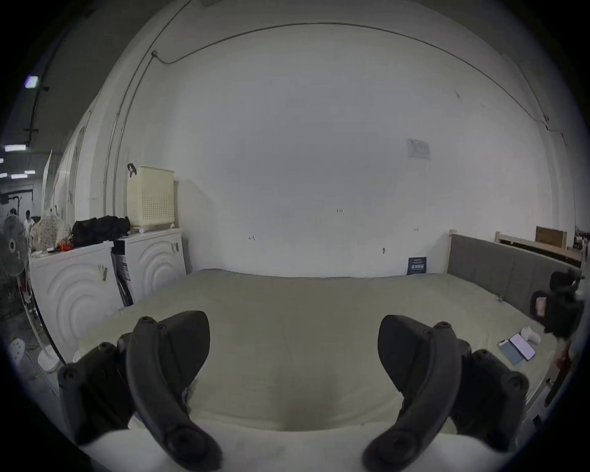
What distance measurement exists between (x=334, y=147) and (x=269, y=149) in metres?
0.466

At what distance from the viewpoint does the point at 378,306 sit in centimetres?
73.1

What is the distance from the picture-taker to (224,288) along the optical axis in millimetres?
944

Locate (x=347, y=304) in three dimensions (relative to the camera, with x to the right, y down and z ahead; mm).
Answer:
(251, 329, 784)

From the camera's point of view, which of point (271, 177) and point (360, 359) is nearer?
point (360, 359)

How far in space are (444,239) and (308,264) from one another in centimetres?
114.6

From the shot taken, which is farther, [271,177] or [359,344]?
[271,177]

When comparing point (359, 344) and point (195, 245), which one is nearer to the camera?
point (359, 344)

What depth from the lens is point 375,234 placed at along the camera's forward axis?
1.162 m

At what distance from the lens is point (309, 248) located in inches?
48.31

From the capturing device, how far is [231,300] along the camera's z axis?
809 millimetres

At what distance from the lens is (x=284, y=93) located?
108.2 centimetres

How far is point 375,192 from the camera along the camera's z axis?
112.7 cm

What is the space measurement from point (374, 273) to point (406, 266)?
0.897ft

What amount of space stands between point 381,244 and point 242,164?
1.184 meters

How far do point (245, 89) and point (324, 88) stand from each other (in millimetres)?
673

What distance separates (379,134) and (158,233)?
5.715 ft

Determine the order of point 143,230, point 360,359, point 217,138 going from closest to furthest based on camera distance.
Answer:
point 360,359 < point 143,230 < point 217,138

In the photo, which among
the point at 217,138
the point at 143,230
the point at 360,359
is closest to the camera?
the point at 360,359

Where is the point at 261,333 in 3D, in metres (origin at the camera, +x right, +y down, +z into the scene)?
(-0.123, 0.356, 0.571)

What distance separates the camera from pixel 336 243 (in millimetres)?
1201

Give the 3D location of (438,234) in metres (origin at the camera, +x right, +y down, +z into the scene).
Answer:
(1.137, -0.020, 1.089)

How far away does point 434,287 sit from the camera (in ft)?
2.730
